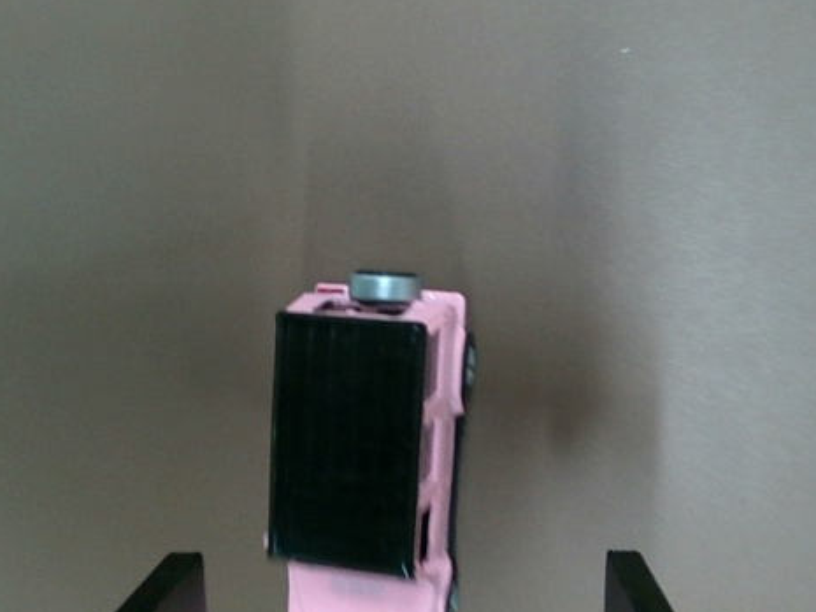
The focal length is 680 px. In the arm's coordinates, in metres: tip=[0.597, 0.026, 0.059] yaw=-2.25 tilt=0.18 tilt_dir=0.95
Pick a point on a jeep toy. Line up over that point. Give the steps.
Jeep toy: pixel (365, 467)
Spot straight below the gripper: (428, 522)
Gap right in the image ≈ -0.015 m
Gap up in the image ≈ 0.019 m
Image right, in the arm's axes = (cos(yaw), sin(yaw)) = (cos(-2.25), sin(-2.25)) = (-0.628, -0.778)
Image up, in the arm's axes = (-sin(yaw), cos(yaw)) = (0.778, -0.628)
Move = gap right × image right + gap up × image up = -0.015 × (-0.628, -0.778) + 0.019 × (0.778, -0.628) = (0.024, 0.000) m
Goal = tip + move = (0.597, 0.026) + (0.024, 0.000) = (0.621, 0.026) m
Length of the move = √(0.024² + 0.000²) = 0.024 m
Lined up before moving (within 0.02 m)? 0.024 ≥ 0.02, so no
